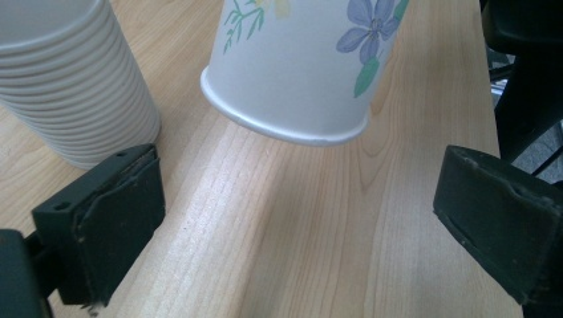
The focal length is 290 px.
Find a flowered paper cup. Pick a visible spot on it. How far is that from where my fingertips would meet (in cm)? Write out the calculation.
Where the fingertips would meet: pixel (306, 178), depth ≈ 11.4 cm
Flowered paper cup: pixel (292, 73), depth ≈ 8.9 cm
Forward = object depth - fingertip depth = 8.9 - 11.4 = -2.5 cm
Right of the fingertips ≈ -0.6 cm
Down from the fingertips ≈ -3.4 cm
Distance = sqrt(forward^2 + right^2 + down^2) = sqrt((-2.5)^2 + (-0.6)^2 + (-3.4)^2) = 4.3 cm
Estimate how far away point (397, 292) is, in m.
0.168
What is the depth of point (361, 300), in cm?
16.5
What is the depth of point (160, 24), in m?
0.284
